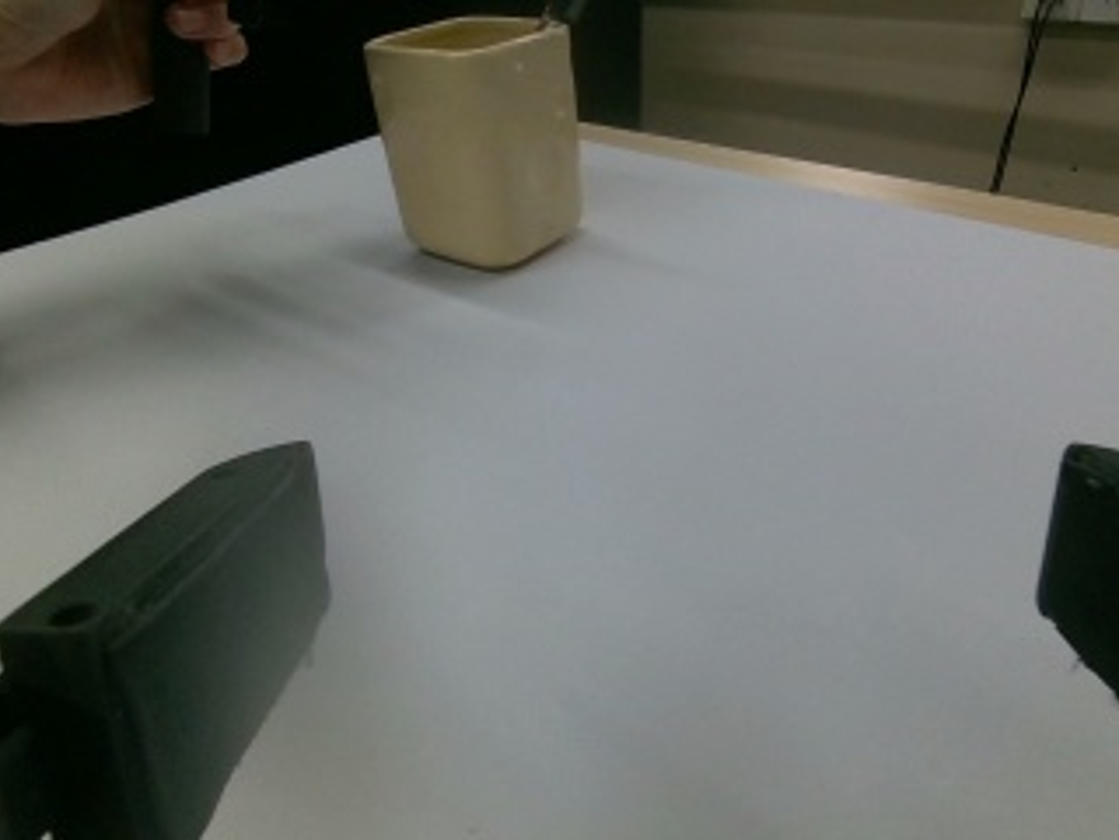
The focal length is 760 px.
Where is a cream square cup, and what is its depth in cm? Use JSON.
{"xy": [470, 75], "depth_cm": 34.1}
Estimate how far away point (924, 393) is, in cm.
29.4
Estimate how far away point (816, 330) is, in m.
0.336
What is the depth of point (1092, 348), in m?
0.311
